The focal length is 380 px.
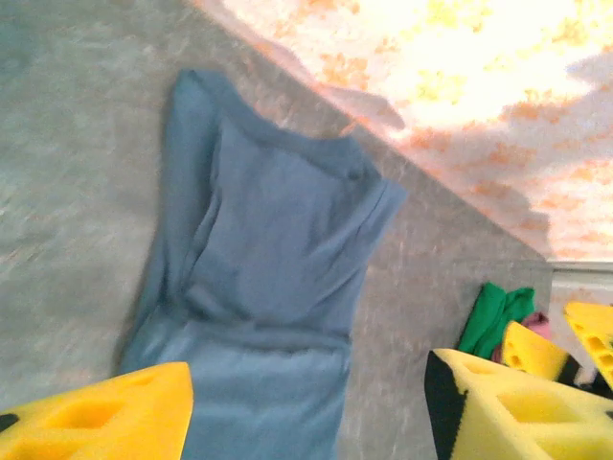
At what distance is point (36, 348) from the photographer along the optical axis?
25.0 centimetres

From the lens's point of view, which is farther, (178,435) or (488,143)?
(488,143)

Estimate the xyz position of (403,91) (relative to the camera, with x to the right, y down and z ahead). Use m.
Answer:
(0.102, -0.139, 0.375)

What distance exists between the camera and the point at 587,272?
0.689m

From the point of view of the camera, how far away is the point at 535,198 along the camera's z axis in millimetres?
515

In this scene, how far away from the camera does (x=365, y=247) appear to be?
38.8 cm

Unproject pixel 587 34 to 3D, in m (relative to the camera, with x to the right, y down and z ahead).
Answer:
(0.204, -0.140, 0.267)

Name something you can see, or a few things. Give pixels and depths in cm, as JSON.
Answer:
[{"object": "blue shirt", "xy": [268, 259], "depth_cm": 35.2}]

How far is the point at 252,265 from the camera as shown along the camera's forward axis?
1.110ft

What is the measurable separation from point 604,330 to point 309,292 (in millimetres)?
230

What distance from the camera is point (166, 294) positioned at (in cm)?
28.9

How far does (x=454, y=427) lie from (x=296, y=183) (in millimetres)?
306

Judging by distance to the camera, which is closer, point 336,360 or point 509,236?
point 336,360

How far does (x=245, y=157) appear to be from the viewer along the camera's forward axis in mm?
336

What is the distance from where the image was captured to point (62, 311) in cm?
25.9

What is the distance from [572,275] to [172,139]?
756 millimetres

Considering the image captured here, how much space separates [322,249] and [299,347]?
3.79 inches

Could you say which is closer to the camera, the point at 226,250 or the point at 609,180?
the point at 226,250
